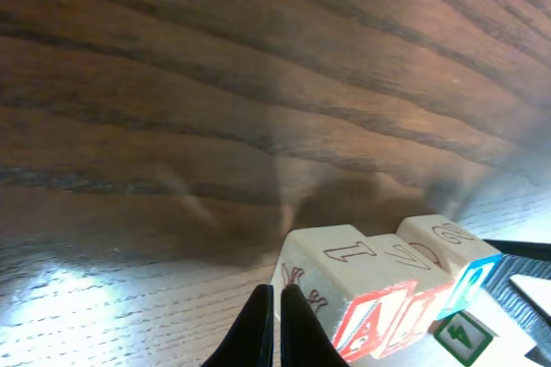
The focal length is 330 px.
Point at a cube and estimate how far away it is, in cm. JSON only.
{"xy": [463, 255], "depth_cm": 12.1}
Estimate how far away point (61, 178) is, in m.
0.063
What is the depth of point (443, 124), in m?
0.124
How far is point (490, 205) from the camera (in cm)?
18.8
